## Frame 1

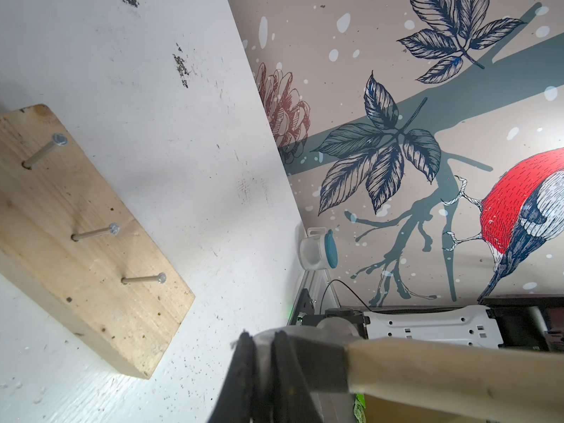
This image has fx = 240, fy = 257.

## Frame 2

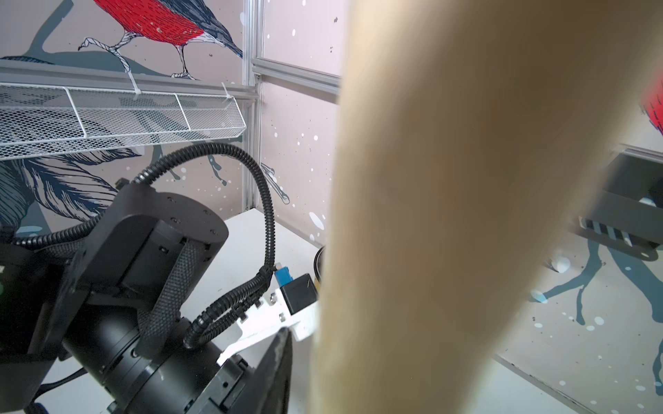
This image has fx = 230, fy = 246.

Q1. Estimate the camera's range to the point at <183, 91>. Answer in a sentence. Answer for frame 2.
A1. The distance between the lens and the point at <183, 91> is 50.1 centimetres.

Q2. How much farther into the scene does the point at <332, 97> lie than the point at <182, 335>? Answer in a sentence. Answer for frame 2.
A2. Measured from the camera, the point at <332, 97> sits behind the point at <182, 335> by 41.1 centimetres.

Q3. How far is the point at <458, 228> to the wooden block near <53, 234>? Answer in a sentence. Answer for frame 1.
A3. Between the point at <458, 228> and the wooden block near <53, 234>, the distance is 78.3 centimetres.

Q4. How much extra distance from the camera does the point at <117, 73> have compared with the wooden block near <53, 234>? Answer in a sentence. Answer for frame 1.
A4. The point at <117, 73> is farther from the camera than the wooden block near <53, 234> by 10.9 centimetres.

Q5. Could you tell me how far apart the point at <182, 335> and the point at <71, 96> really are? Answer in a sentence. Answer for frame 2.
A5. As the crow flies, the point at <182, 335> to the point at <71, 96> is 45.1 centimetres.

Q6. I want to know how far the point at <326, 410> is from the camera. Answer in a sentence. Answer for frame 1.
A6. The distance from the camera to the point at <326, 410> is 56.9 centimetres.

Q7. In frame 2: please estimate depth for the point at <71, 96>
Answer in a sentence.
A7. From where the picture was taken, the point at <71, 96> is about 37.7 centimetres away.

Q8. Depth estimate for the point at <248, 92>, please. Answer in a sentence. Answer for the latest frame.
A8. From the lens, the point at <248, 92> is about 64.1 centimetres away.

